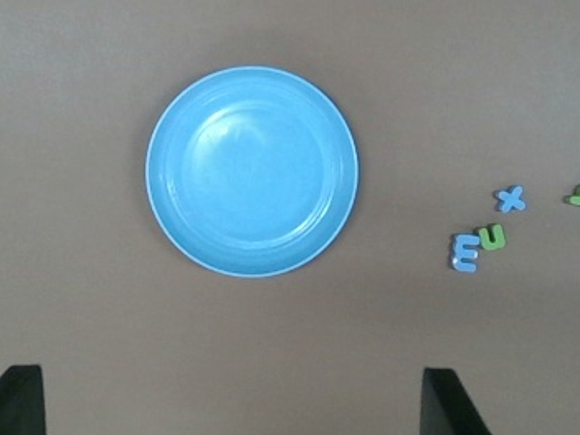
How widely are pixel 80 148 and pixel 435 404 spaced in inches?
21.09

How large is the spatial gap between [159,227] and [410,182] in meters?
0.25

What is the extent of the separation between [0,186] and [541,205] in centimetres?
53.5

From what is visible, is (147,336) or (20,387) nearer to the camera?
(20,387)

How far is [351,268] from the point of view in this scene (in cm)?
64.7

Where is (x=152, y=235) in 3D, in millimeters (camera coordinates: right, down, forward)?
(-135, 17, 629)

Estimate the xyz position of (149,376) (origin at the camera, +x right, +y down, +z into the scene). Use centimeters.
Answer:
(-14.1, 15.8, 65.1)

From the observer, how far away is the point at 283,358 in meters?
0.66

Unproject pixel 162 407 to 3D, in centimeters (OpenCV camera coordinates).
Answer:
(-12.8, 19.0, 65.7)

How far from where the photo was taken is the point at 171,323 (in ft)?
2.11

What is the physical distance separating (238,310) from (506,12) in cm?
39.5

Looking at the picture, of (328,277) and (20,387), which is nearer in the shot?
(20,387)

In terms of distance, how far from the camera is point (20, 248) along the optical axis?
2.047 feet

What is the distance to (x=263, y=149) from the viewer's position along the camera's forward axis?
61.8 cm

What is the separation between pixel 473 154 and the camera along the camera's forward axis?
2.091 feet

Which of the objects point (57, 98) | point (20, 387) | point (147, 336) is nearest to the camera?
point (20, 387)

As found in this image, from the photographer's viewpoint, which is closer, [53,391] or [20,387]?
[20,387]

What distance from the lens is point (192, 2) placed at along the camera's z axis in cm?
59.8

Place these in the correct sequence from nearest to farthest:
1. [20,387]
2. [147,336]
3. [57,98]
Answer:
[20,387] < [57,98] < [147,336]

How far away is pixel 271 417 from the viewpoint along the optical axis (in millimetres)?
665

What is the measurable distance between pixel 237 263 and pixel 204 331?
0.270ft

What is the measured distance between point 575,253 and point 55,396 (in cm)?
54.3

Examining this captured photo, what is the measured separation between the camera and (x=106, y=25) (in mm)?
596
